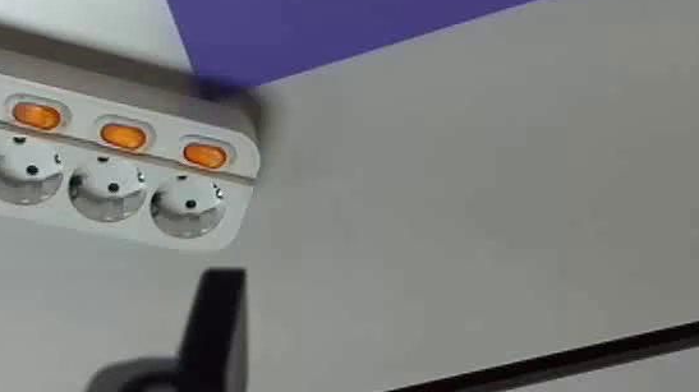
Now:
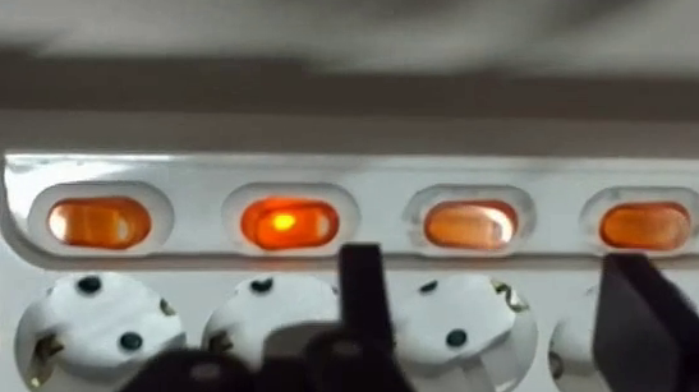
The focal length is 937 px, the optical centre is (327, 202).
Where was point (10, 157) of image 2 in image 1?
out of view
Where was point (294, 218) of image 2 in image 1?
out of view
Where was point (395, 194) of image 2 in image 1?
out of view
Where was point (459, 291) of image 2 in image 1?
out of view
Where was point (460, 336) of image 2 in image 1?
out of view
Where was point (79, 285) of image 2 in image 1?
out of view
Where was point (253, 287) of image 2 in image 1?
out of view
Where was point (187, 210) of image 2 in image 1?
out of view
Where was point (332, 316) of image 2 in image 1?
out of view
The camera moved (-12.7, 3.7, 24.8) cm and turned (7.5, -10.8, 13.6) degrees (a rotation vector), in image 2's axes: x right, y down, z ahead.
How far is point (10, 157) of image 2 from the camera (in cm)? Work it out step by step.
Match in image 1: out of view, so can't triangulate
Estimated depth ≈ 19.9 cm
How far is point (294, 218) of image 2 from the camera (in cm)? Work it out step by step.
Match in image 1: out of view, so can't triangulate
Estimated depth ≈ 21.2 cm
